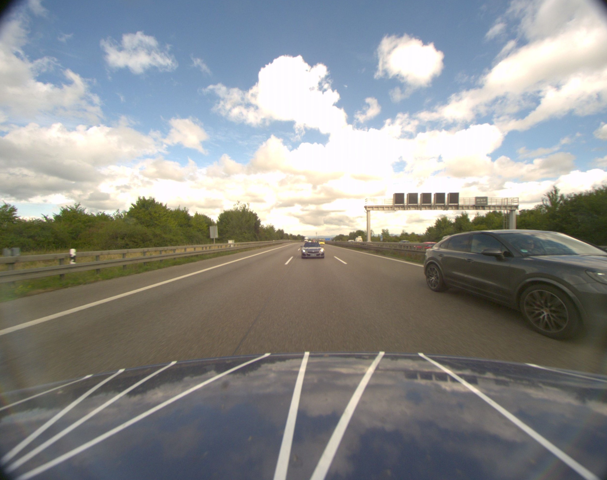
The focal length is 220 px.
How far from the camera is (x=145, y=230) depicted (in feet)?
78.5

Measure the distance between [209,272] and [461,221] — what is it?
176ft

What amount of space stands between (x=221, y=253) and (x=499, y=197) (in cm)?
3711

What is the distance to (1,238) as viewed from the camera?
2200cm

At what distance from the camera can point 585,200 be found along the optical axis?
2840 centimetres

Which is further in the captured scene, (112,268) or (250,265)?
(250,265)

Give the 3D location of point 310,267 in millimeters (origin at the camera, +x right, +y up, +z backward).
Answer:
(408, -1627, -13009)

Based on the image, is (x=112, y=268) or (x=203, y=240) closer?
(x=112, y=268)

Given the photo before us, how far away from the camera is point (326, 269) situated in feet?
38.5

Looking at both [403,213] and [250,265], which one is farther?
[403,213]

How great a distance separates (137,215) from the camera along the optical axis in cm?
2711

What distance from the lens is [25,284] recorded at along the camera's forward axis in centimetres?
680

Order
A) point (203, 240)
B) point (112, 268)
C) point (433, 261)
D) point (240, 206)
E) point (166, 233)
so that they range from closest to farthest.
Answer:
1. point (433, 261)
2. point (112, 268)
3. point (166, 233)
4. point (203, 240)
5. point (240, 206)

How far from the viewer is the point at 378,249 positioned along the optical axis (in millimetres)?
23899

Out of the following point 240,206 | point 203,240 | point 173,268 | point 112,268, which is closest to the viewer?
point 112,268

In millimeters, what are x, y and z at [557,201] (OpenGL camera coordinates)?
(38043, 5714, -32435)

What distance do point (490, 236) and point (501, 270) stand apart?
161 ft

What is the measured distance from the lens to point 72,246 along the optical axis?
90.4 feet

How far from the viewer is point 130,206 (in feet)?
93.7

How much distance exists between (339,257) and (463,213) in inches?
1782

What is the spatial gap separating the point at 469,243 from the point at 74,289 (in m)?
13.5

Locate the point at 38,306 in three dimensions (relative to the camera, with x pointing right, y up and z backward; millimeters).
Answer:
(-7157, -1788, -6121)

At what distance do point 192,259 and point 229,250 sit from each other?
9.78 metres
